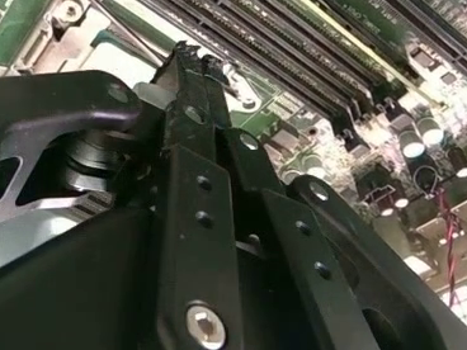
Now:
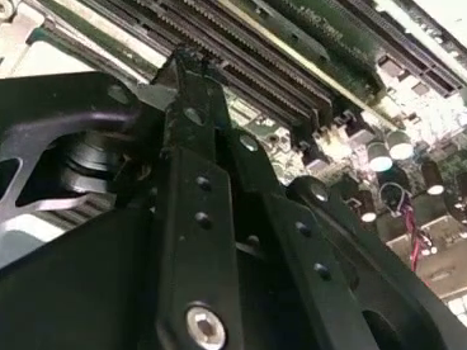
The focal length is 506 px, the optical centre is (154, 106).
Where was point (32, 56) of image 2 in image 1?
[96, 58]
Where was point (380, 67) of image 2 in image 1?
[412, 59]
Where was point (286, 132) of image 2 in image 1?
[325, 124]
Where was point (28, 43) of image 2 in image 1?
[93, 46]
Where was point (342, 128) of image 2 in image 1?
[381, 115]
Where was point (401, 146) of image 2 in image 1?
[432, 132]
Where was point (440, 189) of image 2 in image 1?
out of view
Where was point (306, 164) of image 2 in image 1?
[349, 150]
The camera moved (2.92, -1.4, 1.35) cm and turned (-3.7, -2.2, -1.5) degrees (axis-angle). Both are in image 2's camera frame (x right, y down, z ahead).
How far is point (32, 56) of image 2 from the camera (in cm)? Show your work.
In image 1: (96, 58)
Lens distortion: small
Without the rotation = (96, 58) rotated by (3.7, 2.2, 1.5) degrees = (117, 24)
Shift in x = 117 − 32 = 85 px
Pixels from centre = 117 − 154 = -37 px
Depth = (focal length × move right − pixels from centre × move ahead) ÷ shift = (506 × 2.92 − (-37) × 1.35) ÷ 85 = (1477.52 − (-49.95)) ÷ 85 = 1527.47 ÷ 85 = 18.0 cm
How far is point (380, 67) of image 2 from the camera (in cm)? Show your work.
In image 1: (412, 59)
Lens distortion: small
Without the rotation = (412, 59) rotated by (3.7, 2.2, 1.5) degrees = (441, 32)
Shift in x = 441 − 380 = 61 px
Pixels from centre = 441 − 154 = 287 px
Depth = (focal length × move right − pixels from centre × move ahead) ÷ shift = (506 × 2.92 − 287 × 1.35) ÷ 61 = (1477.52 − 387.45) ÷ 61 = 1090.07 ÷ 61 = 17.9 cm
